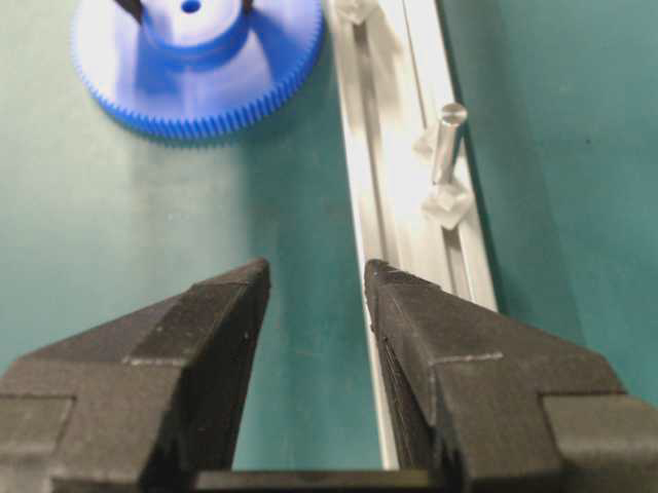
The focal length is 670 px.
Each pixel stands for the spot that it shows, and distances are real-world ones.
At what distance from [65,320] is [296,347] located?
4.79 inches

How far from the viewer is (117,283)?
351mm

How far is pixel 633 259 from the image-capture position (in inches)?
13.10

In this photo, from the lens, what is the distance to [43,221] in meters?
0.369

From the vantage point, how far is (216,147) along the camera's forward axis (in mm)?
379

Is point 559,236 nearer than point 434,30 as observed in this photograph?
Yes

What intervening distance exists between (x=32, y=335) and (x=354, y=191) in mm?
183

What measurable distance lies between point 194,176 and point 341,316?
117mm

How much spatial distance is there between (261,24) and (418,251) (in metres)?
0.165

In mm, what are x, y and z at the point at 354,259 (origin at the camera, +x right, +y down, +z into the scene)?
(15, 2, 346)

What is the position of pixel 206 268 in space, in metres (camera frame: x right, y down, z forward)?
(-0.062, 0.006, 0.350)

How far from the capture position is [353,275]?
34.2 cm

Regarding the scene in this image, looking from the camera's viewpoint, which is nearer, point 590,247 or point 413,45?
point 590,247

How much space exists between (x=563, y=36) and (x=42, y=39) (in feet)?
1.044

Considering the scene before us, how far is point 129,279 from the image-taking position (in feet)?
1.153

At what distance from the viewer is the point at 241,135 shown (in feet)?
1.247

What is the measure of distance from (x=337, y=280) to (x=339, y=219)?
3.5 centimetres

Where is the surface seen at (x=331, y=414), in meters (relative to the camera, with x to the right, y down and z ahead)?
(0.003, 0.075, 0.316)

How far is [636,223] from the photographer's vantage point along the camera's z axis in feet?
1.116

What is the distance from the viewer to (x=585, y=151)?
35.8cm

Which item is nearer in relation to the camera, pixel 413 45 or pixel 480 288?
pixel 480 288
